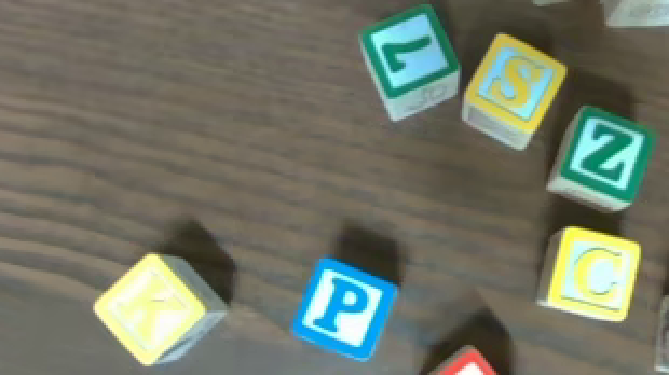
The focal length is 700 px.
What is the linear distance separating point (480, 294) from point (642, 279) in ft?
0.220

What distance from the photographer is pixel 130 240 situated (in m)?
0.302

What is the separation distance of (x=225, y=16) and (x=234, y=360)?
0.474 feet

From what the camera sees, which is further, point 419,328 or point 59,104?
point 59,104

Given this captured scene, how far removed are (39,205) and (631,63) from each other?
253mm

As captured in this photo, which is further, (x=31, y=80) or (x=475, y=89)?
(x=31, y=80)

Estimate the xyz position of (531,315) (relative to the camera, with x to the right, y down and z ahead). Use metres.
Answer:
(0.080, 0.052, 0.274)

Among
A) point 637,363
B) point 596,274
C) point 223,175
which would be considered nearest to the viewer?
point 596,274

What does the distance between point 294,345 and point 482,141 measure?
0.114m

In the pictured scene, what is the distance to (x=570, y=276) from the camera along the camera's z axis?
24.6 centimetres

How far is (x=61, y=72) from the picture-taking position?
0.319 metres

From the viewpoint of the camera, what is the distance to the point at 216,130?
1.003 ft

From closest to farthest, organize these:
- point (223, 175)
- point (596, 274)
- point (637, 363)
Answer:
point (596, 274) < point (637, 363) < point (223, 175)

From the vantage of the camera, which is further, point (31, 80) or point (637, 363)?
point (31, 80)

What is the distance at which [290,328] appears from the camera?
11.29 inches

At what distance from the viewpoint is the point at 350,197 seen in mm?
293

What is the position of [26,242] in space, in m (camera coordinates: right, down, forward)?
(-0.124, 0.024, 0.308)

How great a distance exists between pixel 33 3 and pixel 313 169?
0.140m

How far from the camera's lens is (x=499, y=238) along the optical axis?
281 mm

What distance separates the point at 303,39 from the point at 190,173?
7.3 centimetres

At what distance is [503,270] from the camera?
27.9cm

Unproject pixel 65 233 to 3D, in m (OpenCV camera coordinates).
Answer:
(-0.108, 0.020, 0.307)

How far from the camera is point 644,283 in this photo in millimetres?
270
